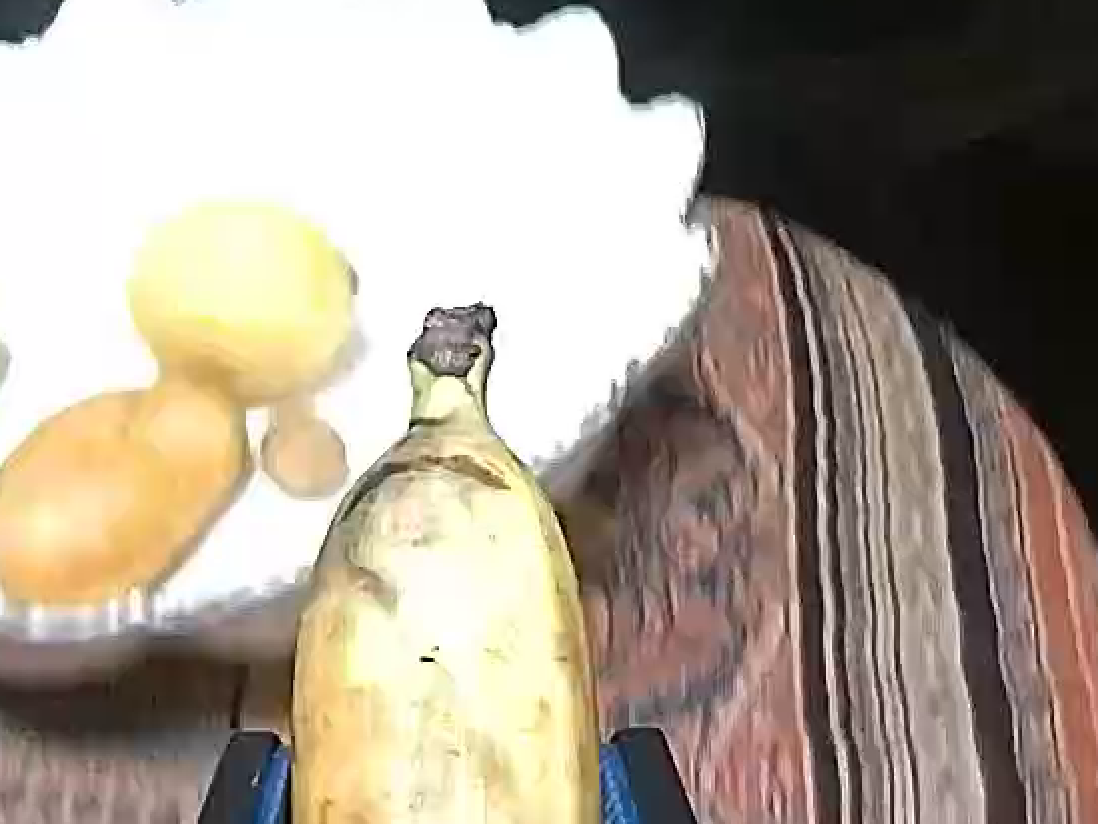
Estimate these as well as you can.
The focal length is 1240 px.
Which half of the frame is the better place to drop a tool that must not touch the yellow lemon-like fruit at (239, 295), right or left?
right
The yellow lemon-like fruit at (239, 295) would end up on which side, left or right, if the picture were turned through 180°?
right
